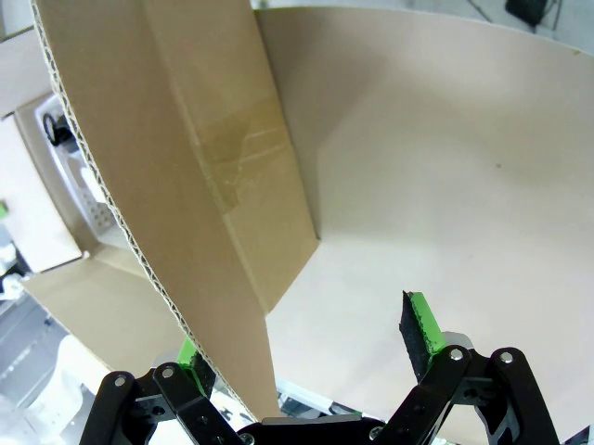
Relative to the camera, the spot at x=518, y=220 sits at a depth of 0.219 m.
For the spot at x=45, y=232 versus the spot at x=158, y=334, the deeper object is the spot at x=45, y=232.
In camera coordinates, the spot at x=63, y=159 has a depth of 0.378 m.
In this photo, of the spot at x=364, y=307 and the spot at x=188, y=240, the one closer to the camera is the spot at x=188, y=240.
